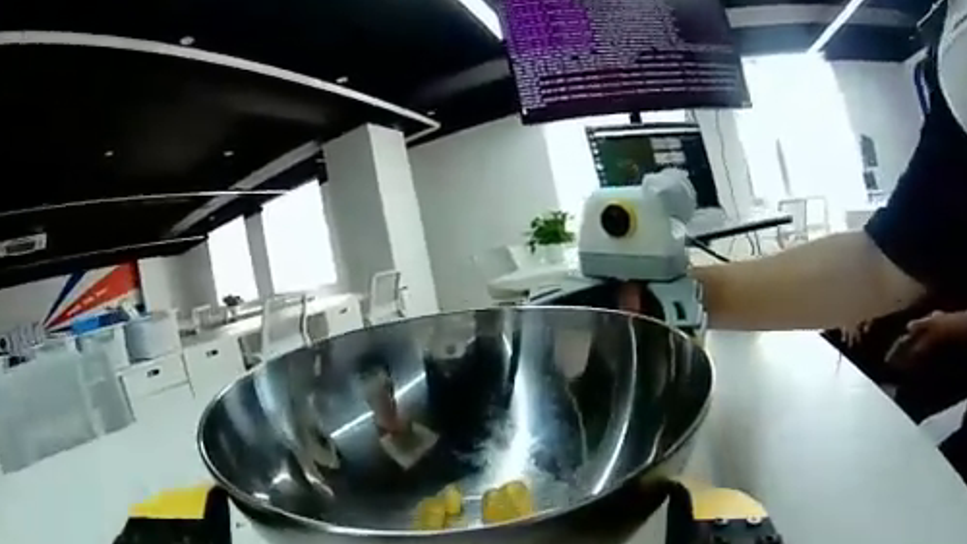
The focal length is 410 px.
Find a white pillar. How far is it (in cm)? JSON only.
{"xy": [370, 190], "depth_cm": 411.3}
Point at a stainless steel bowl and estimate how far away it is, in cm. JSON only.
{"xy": [581, 403], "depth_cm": 18.3}
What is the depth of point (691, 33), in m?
0.70
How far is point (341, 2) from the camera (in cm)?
217.4
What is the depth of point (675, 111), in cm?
76.1
